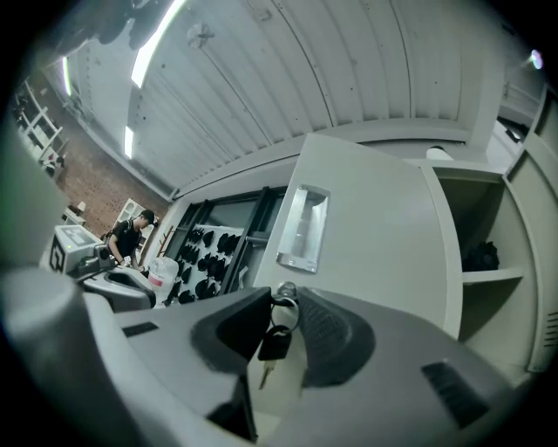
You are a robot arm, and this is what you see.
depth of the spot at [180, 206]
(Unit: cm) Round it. 294 centimeters
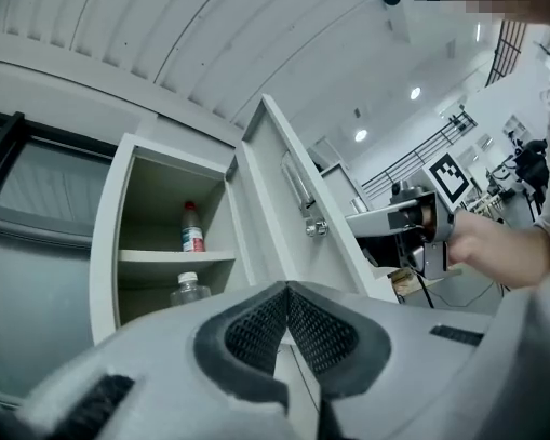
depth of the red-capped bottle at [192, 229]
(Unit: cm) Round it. 50 centimeters
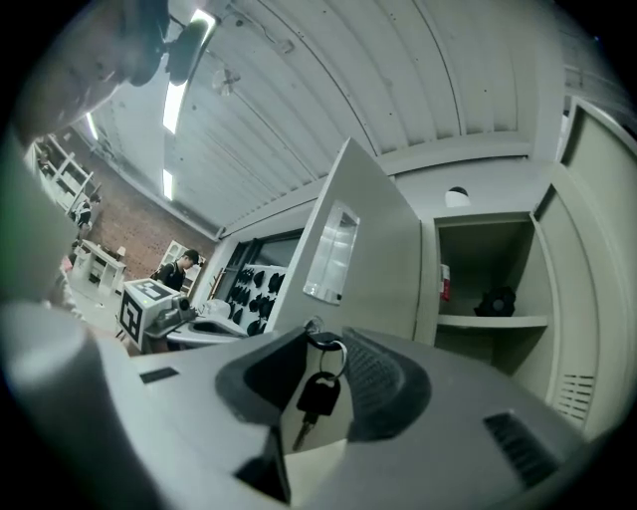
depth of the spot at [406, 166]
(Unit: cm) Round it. 99 centimeters
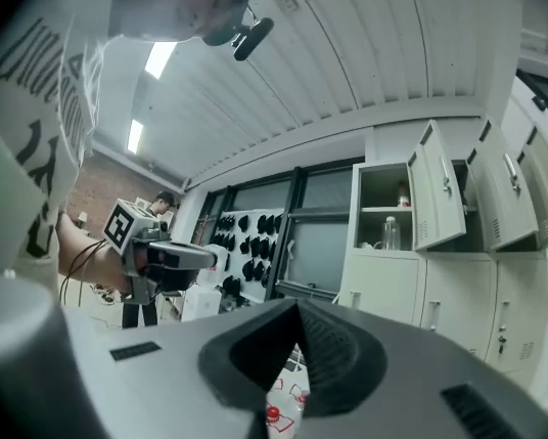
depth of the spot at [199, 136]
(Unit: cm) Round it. 236 centimeters
